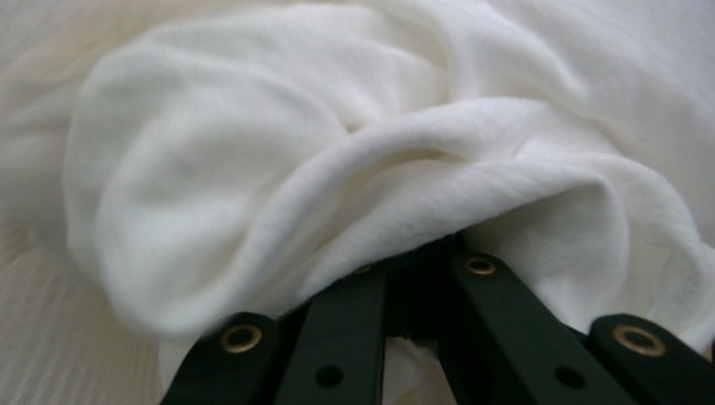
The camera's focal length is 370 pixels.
The distance between the camera and the surface at (547,328) comes out to 0.06 m.
From where the picture was taken, the surface at (206,361) is about 0.05 m away.
The surface at (560,370) is at a depth of 0.05 m.
The image puts the surface at (186,388) at a depth of 0.05 m.
